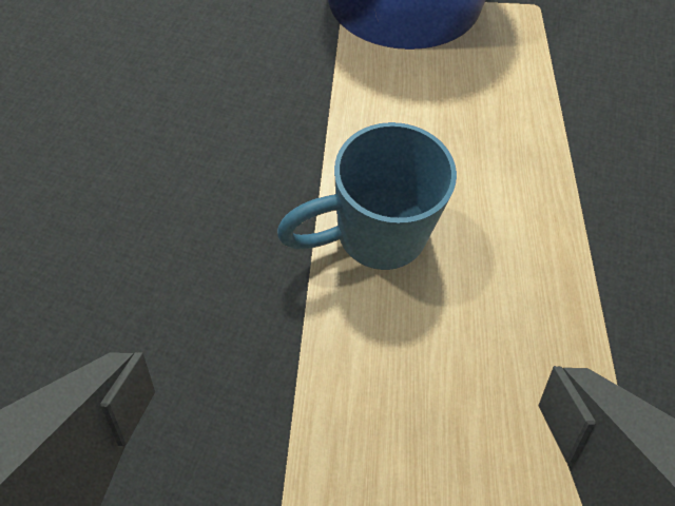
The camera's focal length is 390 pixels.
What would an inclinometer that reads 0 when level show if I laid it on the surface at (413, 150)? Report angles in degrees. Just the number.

89

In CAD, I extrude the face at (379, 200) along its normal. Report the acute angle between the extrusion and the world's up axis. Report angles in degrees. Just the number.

0

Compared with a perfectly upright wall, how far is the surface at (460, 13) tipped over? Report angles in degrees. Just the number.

3

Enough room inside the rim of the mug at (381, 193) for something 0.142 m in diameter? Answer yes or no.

No

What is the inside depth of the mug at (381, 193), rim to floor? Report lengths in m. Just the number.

0.068

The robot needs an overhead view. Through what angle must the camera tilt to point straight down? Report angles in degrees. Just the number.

25

